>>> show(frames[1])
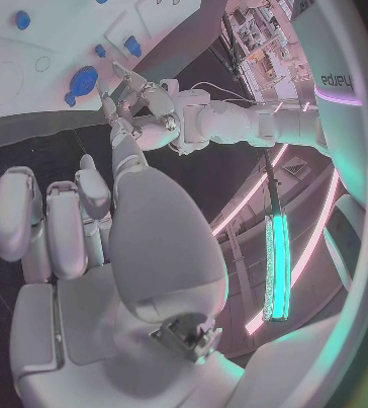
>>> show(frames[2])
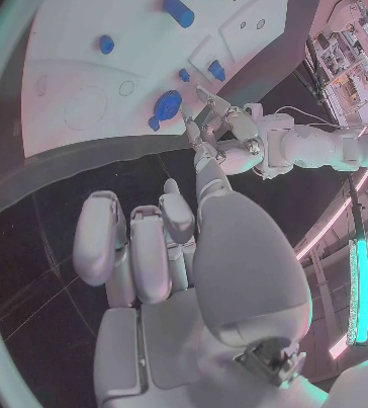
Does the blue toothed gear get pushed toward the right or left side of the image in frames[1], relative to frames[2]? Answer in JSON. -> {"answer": "left"}
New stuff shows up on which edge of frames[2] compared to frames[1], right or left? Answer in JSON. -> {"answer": "left"}
